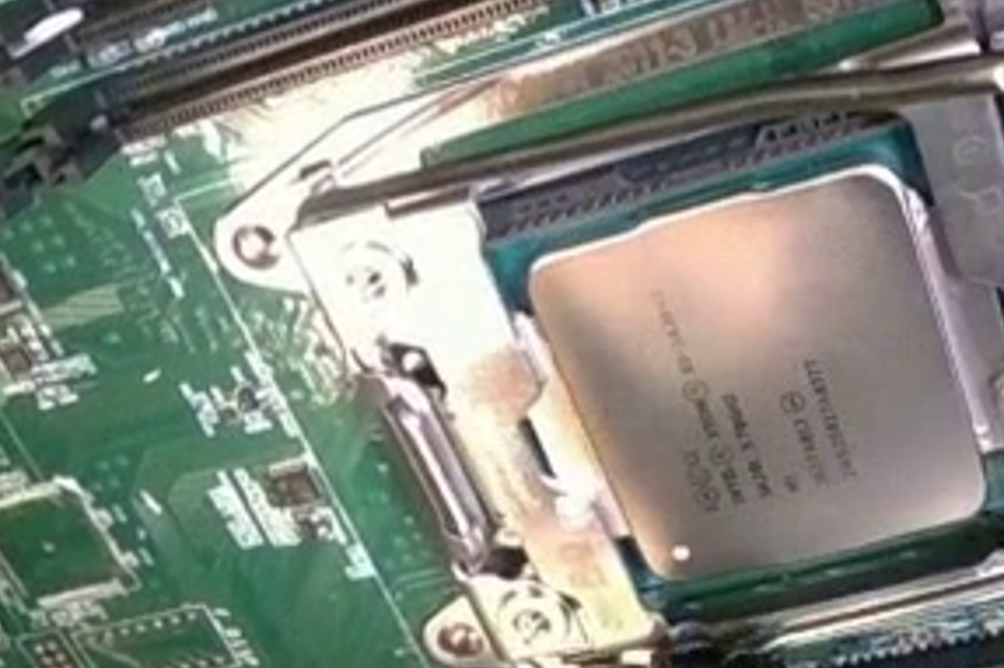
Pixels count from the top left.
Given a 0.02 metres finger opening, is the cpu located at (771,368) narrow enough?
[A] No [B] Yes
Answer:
[A] No
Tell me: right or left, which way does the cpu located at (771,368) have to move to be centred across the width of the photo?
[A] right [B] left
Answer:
[B] left
